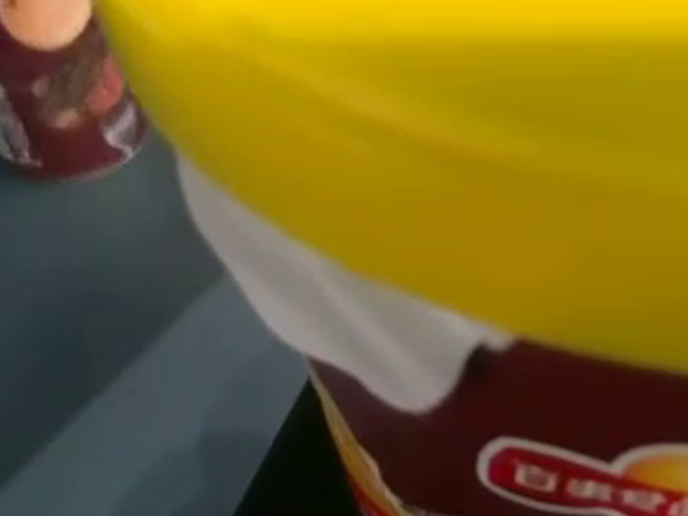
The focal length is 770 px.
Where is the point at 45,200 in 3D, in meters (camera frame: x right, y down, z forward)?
(-0.124, -0.024, 0.360)

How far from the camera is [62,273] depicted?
1.094 ft

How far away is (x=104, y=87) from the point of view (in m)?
0.35

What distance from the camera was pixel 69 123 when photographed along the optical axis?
344mm

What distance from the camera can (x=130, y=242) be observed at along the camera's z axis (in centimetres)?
34.4

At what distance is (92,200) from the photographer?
0.36 meters

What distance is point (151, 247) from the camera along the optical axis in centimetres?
34.2

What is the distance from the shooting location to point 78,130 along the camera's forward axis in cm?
34.8

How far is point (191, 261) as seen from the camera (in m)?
0.34

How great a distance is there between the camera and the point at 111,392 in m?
0.30
